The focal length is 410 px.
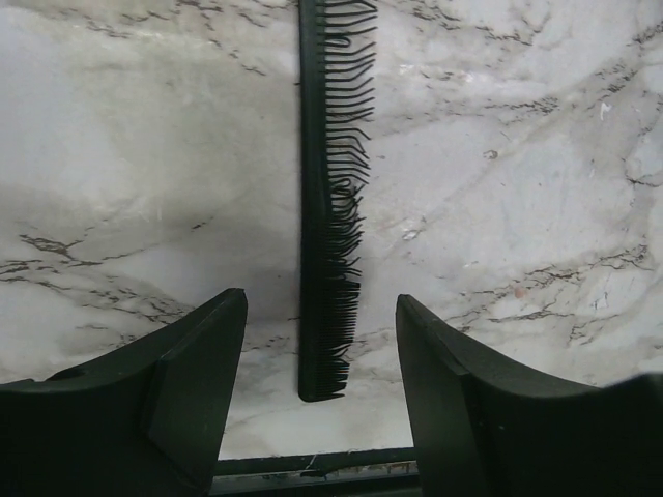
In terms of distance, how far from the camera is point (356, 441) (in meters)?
0.20

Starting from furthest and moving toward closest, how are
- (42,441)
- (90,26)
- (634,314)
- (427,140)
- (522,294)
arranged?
(634,314), (522,294), (427,140), (90,26), (42,441)

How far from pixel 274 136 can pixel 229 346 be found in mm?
71

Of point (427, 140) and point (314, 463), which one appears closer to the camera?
point (427, 140)

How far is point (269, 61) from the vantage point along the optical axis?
0.426ft

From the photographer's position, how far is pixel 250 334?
0.538ft

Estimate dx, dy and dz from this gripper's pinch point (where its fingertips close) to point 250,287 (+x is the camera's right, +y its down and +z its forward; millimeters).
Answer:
(-26, -6, 8)

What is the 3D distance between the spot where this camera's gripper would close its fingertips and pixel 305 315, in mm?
19

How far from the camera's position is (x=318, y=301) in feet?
0.54

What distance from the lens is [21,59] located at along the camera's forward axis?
0.379 feet

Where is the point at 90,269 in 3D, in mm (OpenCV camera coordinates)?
(-85, 6, 141)

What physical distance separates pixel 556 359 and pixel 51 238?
0.758 feet

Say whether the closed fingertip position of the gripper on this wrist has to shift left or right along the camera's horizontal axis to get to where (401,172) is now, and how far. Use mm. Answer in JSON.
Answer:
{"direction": "right", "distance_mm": 32}

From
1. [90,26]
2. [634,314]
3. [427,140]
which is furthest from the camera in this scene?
[634,314]

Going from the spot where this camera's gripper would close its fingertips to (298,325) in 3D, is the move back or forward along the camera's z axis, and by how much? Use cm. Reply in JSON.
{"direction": "forward", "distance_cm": 1.8}

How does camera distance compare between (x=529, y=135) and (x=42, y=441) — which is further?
(x=529, y=135)

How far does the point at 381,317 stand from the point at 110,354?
111 millimetres

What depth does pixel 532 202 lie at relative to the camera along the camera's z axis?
0.17 m

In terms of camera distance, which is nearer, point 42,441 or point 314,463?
point 42,441

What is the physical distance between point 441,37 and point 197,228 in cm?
10.8

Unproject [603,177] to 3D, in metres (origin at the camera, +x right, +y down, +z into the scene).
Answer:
(0.117, -0.033, 0.174)

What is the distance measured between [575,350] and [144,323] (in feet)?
0.68

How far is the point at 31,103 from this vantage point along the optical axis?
120 millimetres

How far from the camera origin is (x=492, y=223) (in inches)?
6.69

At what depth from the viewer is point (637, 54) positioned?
0.16 m

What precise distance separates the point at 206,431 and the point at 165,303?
6.1 cm

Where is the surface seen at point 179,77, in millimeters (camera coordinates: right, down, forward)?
(-48, -55, 126)
